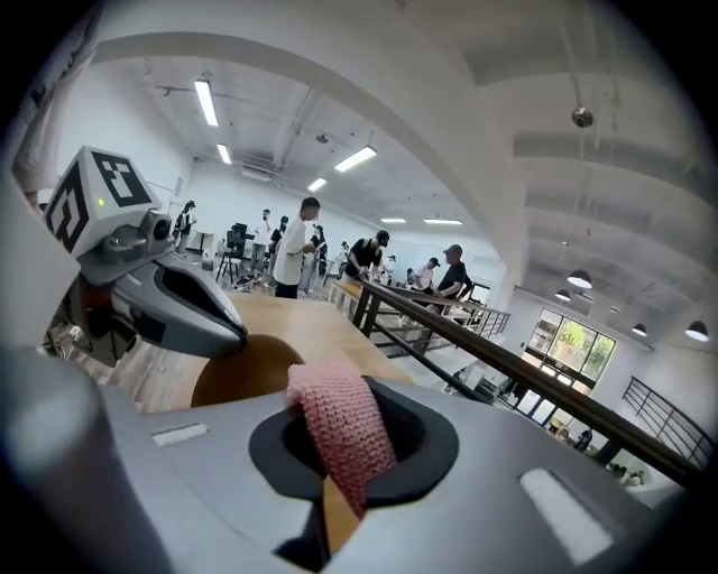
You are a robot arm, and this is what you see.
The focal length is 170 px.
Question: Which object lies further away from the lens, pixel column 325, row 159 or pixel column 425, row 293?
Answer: Between pixel column 425, row 293 and pixel column 325, row 159, the one that lies farther from the camera is pixel column 325, row 159.

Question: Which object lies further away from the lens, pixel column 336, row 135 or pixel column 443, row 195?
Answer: Between pixel column 443, row 195 and pixel column 336, row 135, the one that lies farther from the camera is pixel column 443, row 195.

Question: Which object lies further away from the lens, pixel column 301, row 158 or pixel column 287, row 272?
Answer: Between pixel column 287, row 272 and pixel column 301, row 158, the one that lies farther from the camera is pixel column 301, row 158.

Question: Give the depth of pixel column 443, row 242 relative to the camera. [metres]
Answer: The distance from the camera to pixel column 443, row 242 is 5.51 m.

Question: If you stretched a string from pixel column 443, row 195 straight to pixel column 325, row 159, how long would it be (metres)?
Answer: As the crow flies, pixel column 443, row 195 to pixel column 325, row 159 is 3.43 m.

